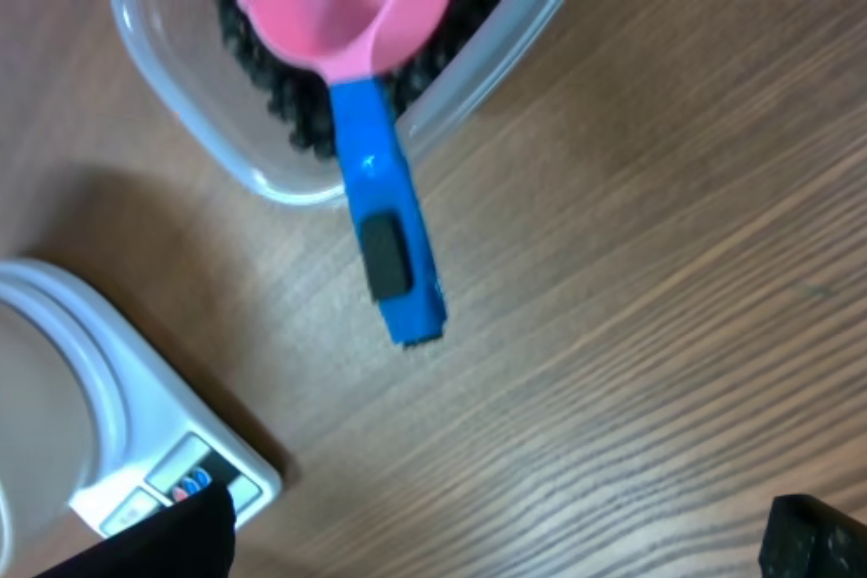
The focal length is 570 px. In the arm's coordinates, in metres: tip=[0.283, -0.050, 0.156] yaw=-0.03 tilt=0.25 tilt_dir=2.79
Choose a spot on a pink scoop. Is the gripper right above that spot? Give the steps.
Pink scoop: pixel (349, 40)
Going straight down, the gripper lands at: (602, 265)
Gap right in the picture: about -0.079 m
Gap up in the picture: about 0.086 m
Picture right, in the arm's axes = (cos(yaw), sin(yaw)) = (cos(-0.03), sin(-0.03)) = (1.000, -0.030)
Picture up, in the arm's axes = (-sin(yaw), cos(yaw)) = (0.030, 1.000)
Move = gap right * picture right + gap up * picture up = -0.079 * (1.000, -0.030) + 0.086 * (0.030, 1.000) = (-0.076, 0.088) m
Target = tip + move = (0.283, -0.050) + (-0.076, 0.088) = (0.207, 0.038) m
Distance to move = sqrt((-0.076)^2 + 0.088^2) = 0.116 m
Lined up (within 0.02 m)? 0.116 >= 0.02, so no
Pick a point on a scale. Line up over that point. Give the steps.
Scale: pixel (171, 451)
Going straight down, the gripper lands at: (602, 265)
Gap right in the picture: about -0.243 m
Gap up in the picture: about -0.126 m
Picture right, in the arm's axes = (cos(yaw), sin(yaw)) = (cos(-0.03), sin(-0.03)) = (1.000, -0.030)
Picture up, in the arm's axes = (-sin(yaw), cos(yaw)) = (0.030, 1.000)
Move = gap right * picture right + gap up * picture up = -0.243 * (1.000, -0.030) + (-0.126) * (0.030, 1.000) = (-0.247, -0.119) m
Target = tip + move = (0.283, -0.050) + (-0.247, -0.119) = (0.036, -0.169) m
Distance to move = sqrt((-0.247)^2 + (-0.119)^2) = 0.274 m
Lined up before moving (within 0.02 m)? 0.274 >= 0.02, so no
